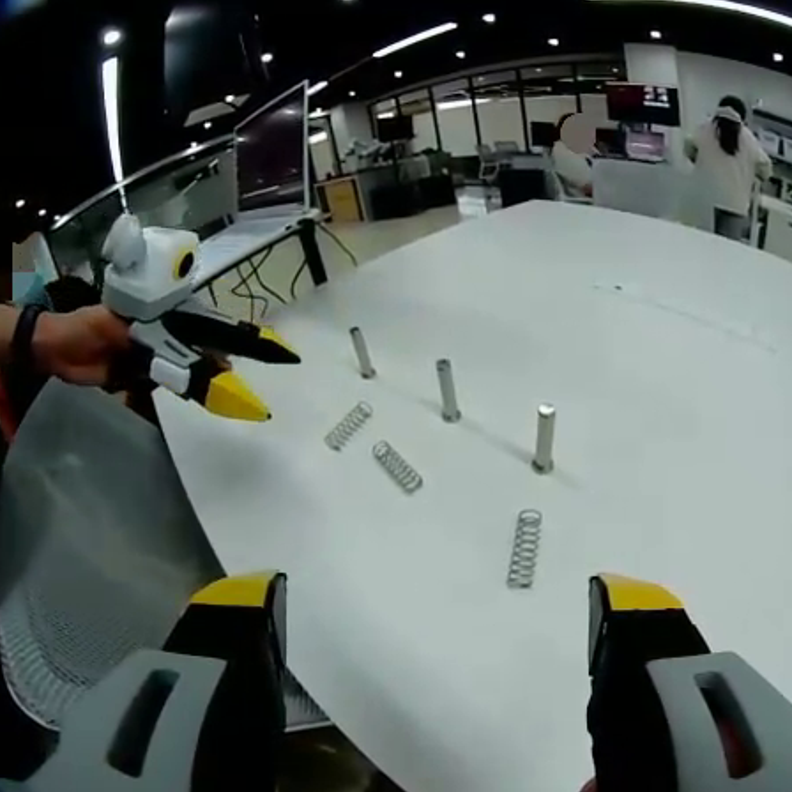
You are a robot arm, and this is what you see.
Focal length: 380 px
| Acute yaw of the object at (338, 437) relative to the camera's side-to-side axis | 51 degrees |
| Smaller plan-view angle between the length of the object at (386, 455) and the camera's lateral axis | 58 degrees |
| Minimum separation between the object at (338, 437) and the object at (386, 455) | 3.4 centimeters |
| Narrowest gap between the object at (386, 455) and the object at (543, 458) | 8.6 centimeters |
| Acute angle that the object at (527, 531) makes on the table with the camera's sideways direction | 70 degrees |
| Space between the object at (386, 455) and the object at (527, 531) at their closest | 7.8 centimeters |
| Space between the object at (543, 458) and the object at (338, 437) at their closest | 16.2 centimeters |
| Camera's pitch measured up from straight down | 54 degrees |
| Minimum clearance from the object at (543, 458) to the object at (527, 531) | 3.6 centimeters |
